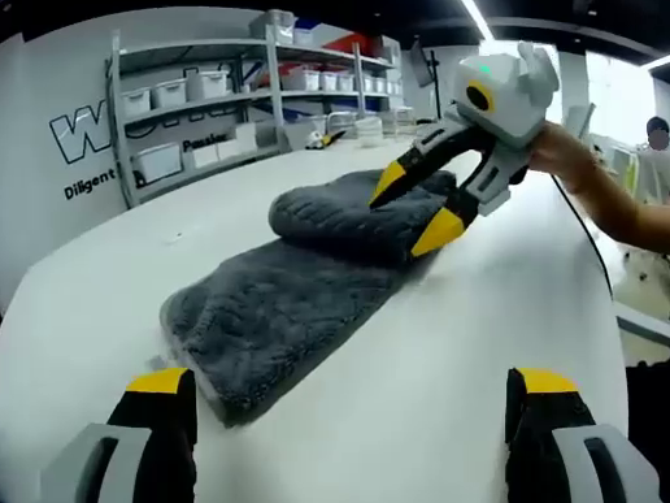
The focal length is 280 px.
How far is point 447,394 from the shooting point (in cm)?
13.4

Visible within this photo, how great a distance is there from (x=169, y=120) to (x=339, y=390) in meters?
2.90

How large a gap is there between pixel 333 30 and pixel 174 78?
9.642 ft

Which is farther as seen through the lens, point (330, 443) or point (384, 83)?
point (384, 83)

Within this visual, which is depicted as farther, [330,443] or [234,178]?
[234,178]

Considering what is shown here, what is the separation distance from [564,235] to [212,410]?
1.386 ft

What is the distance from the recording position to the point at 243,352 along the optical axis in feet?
0.55

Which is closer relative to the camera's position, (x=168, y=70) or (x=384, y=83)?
(x=168, y=70)

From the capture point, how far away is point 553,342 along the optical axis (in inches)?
5.63

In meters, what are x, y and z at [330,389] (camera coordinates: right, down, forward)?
(-0.004, 0.082, 0.151)

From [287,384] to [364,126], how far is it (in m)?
1.17

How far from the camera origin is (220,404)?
0.13 metres

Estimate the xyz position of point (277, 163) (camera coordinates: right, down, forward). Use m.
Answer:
(-0.238, -0.358, 1.068)

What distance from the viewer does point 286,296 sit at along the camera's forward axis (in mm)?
224

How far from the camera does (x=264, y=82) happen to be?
9.262ft

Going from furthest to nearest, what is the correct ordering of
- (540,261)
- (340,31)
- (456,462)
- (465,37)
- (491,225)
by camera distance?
1. (465,37)
2. (340,31)
3. (491,225)
4. (540,261)
5. (456,462)

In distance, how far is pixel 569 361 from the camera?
0.408ft

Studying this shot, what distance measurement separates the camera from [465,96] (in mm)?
175

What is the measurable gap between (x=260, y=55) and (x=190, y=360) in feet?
11.16

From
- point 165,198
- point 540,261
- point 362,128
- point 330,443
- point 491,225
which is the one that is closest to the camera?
point 330,443

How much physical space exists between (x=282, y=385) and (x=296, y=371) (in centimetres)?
1.4

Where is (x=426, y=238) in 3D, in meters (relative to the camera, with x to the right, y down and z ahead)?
(0.074, -0.011, 0.214)

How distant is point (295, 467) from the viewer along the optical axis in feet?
0.35
